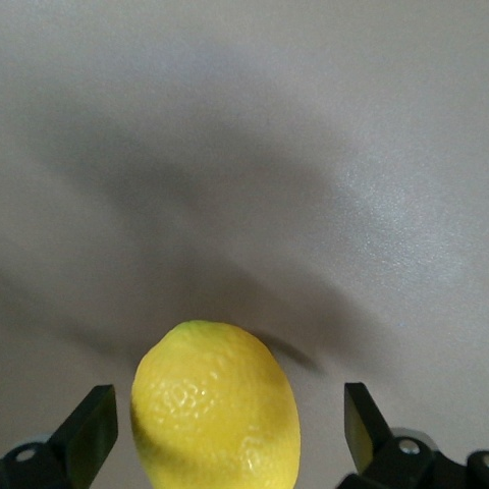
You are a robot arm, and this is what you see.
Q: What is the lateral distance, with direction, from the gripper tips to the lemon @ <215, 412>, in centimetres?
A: Something like 0.3 cm left.
